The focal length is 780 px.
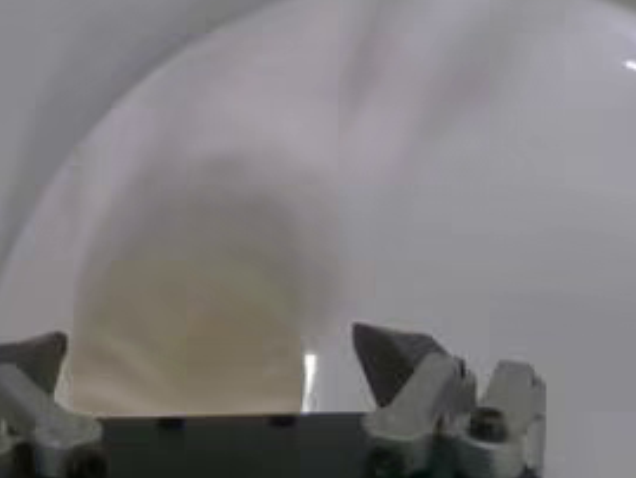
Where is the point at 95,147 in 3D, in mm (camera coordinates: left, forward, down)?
(74, 249, -30)

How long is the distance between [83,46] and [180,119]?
0.053 metres

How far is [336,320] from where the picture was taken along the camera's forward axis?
0.925 feet

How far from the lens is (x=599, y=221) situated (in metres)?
0.289

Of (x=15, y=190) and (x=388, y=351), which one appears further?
(x=15, y=190)

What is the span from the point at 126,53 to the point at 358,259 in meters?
0.112

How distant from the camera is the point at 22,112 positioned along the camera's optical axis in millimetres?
272

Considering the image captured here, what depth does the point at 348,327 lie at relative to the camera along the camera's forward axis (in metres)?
0.283

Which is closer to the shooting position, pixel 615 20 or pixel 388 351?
pixel 388 351

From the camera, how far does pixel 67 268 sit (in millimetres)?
256

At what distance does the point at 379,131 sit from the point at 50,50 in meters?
0.123

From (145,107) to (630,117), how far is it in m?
0.164

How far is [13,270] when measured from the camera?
24.8 cm

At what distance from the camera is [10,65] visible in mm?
272

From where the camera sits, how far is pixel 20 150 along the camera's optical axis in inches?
10.73

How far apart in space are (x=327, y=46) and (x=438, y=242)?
79 millimetres

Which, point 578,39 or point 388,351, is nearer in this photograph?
point 388,351

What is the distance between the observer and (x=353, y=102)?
0.272 m

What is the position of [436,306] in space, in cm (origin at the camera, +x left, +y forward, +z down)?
(-4.0, 28.6, 2.3)

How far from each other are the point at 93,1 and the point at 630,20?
185 mm

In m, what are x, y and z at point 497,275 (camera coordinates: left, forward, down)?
(-0.061, 0.288, 0.012)
